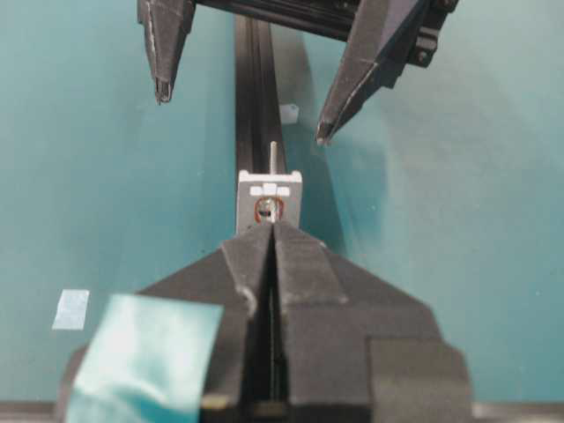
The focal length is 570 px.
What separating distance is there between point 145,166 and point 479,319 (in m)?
0.160

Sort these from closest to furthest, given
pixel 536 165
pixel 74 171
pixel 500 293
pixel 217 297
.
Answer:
pixel 217 297
pixel 500 293
pixel 74 171
pixel 536 165

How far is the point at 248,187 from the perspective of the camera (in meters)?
0.169

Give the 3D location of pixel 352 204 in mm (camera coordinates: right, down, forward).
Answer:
(34, -7, 260)

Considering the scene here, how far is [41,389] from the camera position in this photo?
0.184 m

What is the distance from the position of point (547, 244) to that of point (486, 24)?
0.217 meters

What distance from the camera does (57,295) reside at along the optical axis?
0.693 ft

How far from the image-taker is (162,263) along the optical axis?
0.740ft

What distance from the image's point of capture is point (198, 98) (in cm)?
31.1

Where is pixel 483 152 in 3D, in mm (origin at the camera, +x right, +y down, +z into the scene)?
(106, -35, 295)

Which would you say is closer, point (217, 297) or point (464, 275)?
point (217, 297)

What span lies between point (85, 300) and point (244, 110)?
0.101 metres

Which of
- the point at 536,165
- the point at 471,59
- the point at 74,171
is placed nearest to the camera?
the point at 74,171

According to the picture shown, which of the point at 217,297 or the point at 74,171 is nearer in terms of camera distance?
the point at 217,297

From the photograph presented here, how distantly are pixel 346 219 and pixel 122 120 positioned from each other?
0.418 ft

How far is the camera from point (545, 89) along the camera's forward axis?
0.345 metres

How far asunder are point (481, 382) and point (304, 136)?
0.493 ft

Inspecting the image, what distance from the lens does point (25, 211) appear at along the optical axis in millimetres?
241

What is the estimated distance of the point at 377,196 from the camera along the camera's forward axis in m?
0.265

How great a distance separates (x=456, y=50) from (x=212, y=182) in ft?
0.675

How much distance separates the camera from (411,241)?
0.806 ft

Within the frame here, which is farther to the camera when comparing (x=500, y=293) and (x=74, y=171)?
(x=74, y=171)

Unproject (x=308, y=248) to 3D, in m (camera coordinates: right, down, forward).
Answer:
(0.007, 0.006, 0.124)
